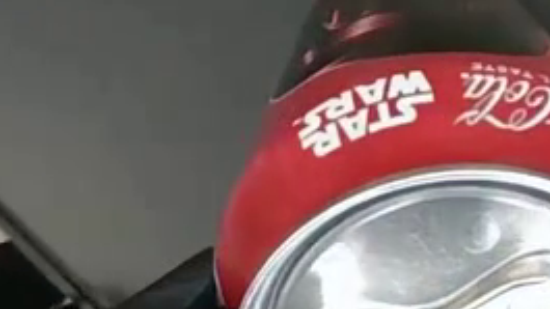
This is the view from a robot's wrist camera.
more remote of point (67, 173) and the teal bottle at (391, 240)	Not in frame
d(point (185, 293), point (106, 121)) (cm)	20.3
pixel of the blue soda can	Not in the image
point (501, 3) ↔ the red can at (451, 297) distance (cm)	6.2
